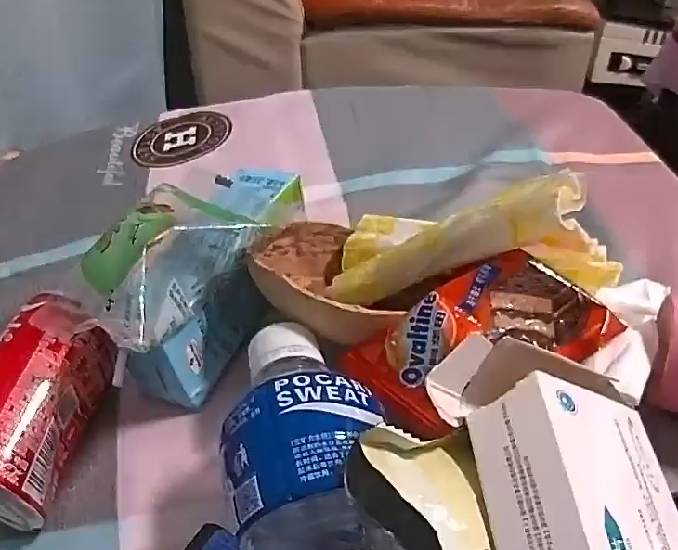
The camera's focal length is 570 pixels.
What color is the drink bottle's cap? White
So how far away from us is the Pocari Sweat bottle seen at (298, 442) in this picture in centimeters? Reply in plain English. Approximately 16.6 centimeters.
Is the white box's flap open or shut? Open
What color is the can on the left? Red
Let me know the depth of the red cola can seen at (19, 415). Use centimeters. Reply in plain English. About 20.2 centimeters from the camera.
